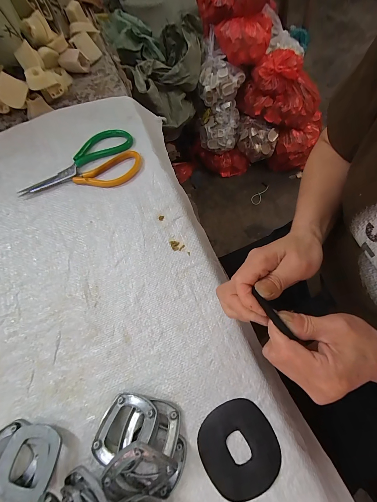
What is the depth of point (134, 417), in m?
0.239
